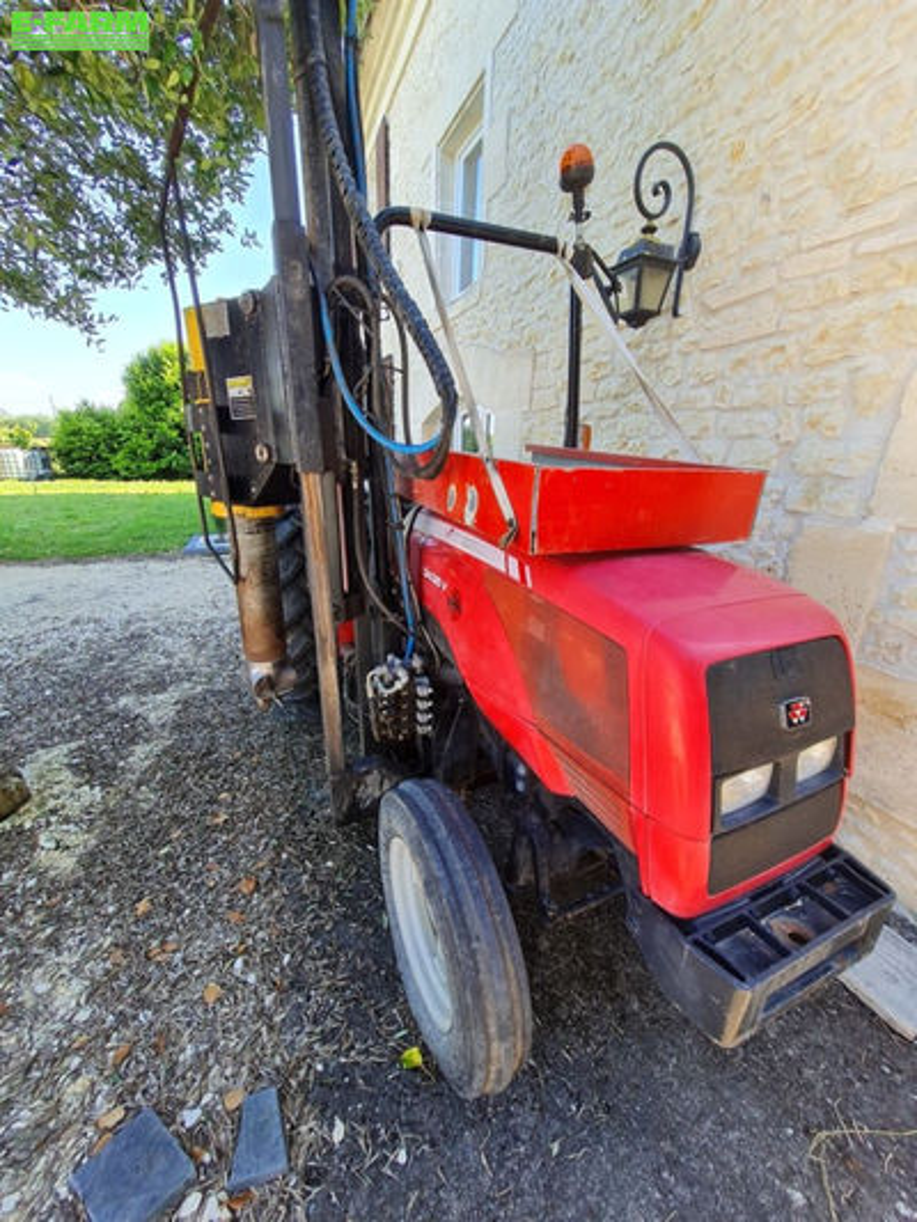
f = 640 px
Along whichever side is longest, how long is the wall-mounted lantern at x=652, y=253 in meters? Tell me briefly.
Answer: Roughly 0.68 m.
